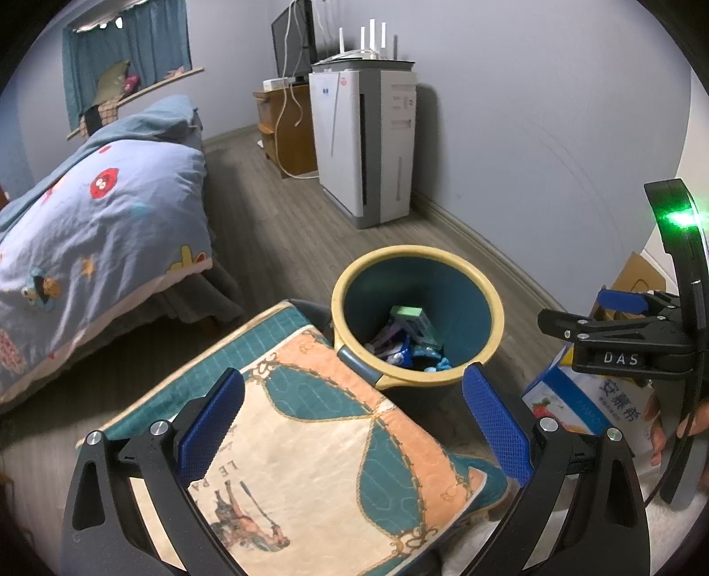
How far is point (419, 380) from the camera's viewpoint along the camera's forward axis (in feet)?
1.001

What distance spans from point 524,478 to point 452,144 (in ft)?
2.969

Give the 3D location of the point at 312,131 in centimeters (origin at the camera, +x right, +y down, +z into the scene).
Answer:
(-21.6, -81.0, 119.1)

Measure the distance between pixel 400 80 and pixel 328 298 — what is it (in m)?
0.699

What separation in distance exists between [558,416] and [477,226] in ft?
2.060

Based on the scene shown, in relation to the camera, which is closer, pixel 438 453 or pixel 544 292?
pixel 438 453

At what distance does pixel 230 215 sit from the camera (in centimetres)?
111.4

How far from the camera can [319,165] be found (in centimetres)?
107.6

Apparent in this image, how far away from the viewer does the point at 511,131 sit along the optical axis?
1.741 ft

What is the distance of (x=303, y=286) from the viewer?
0.788 meters

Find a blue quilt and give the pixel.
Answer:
(89, 213)

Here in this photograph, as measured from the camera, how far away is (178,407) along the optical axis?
12.16 inches

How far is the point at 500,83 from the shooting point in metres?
0.470

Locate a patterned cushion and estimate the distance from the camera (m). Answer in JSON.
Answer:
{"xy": [310, 443], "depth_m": 0.287}

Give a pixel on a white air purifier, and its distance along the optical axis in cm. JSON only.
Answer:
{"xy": [368, 142], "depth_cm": 74.4}

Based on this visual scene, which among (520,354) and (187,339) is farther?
(187,339)

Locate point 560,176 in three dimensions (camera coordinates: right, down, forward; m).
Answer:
(0.487, -0.278, 0.468)

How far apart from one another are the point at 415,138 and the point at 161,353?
1098 mm

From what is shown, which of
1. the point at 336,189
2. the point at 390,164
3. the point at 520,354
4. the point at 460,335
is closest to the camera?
the point at 460,335

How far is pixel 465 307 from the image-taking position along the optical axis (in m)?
0.464
